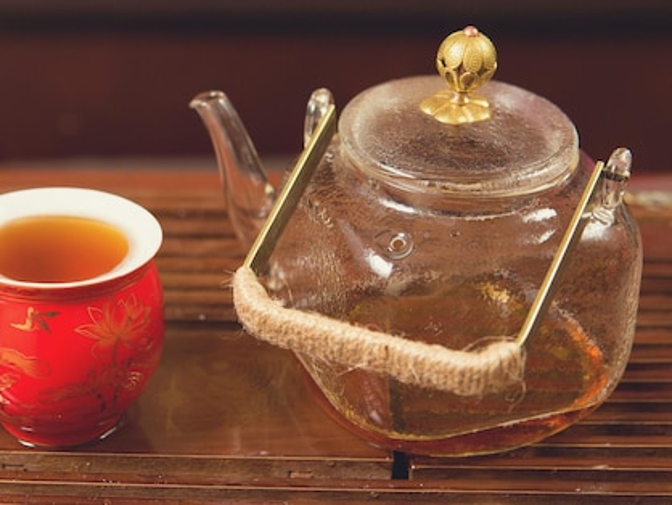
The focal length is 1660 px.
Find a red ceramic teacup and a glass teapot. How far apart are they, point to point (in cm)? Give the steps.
Red ceramic teacup: pixel (57, 311), depth: about 50.8 cm
Glass teapot: pixel (439, 259), depth: about 52.1 cm
Difference in the image plane: about 12.1 cm
Depth difference = 52.1 - 50.8 = 1.3 cm
Straight-line distance = sqrt(difference in the image plane^2 + depth difference^2) = sqrt(12.1^2 + 1.3^2) = 12.2 cm
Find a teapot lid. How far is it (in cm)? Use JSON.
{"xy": [460, 131], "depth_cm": 52.3}
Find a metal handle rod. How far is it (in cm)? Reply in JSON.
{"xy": [560, 258], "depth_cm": 49.6}
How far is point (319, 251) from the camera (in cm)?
54.4
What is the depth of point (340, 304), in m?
0.53
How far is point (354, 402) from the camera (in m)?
0.54
